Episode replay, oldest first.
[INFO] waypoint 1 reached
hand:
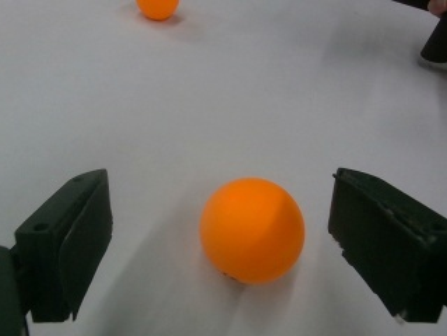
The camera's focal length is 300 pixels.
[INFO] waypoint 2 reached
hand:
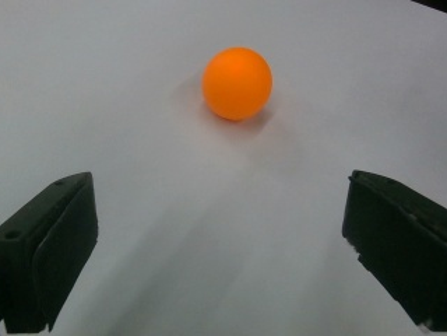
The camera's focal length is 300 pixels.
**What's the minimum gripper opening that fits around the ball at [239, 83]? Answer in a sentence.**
The ball at [239, 83] is roughly 4 centimetres across.

